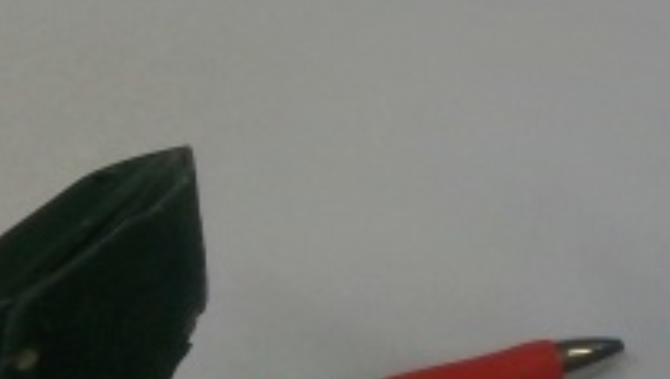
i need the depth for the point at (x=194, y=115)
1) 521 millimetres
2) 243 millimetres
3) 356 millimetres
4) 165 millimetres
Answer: 2
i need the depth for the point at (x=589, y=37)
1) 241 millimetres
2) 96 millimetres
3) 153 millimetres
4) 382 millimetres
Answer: 1
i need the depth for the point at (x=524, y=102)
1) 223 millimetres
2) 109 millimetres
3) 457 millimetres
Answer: 1
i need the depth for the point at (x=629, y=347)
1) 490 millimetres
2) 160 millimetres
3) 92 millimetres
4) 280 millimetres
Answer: 2
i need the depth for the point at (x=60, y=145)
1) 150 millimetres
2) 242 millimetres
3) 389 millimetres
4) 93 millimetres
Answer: 2
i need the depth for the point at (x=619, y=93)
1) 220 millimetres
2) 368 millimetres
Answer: 1
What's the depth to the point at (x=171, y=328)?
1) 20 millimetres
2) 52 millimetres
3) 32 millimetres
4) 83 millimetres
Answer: 4
